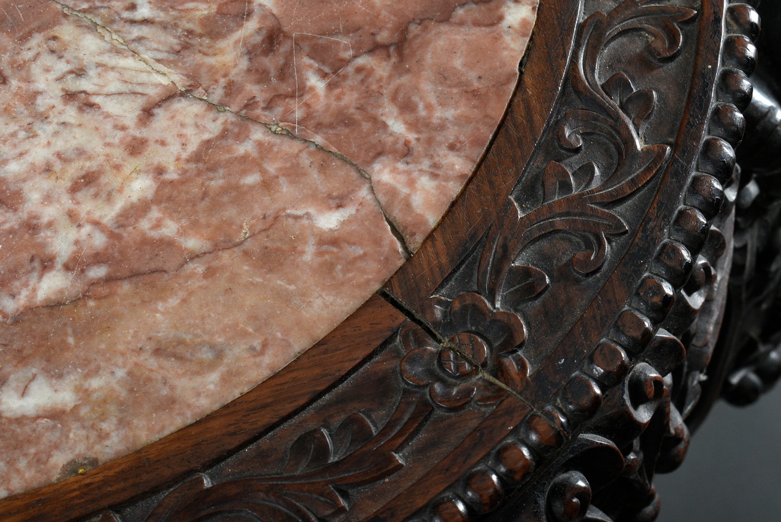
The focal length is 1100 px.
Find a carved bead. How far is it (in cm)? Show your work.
Position in the image: (580, 398)
Edges: (575, 420), (586, 377)
Span in the image = √((586 - 575)² + (420 - 377)²) = 44 px
Actual span ≈ 1.1 cm
Depth = focal length · actual span / span in the image = 1100 · 1.1 / 44 = 27.5 cm
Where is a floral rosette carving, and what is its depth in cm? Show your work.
Position in the image: (465, 351)
Edges: (402, 345), (526, 360)
Span in the image = √((526 - 402)² + (360 - 345)²) = 125 px
Actual span ≈ 3.2 cm
Depth = focal length · actual span / span in the image = 1100 · 3.2 / 125 = 28.2 cm
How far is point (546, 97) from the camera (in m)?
0.306
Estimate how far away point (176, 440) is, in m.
0.287
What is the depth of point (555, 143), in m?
0.301
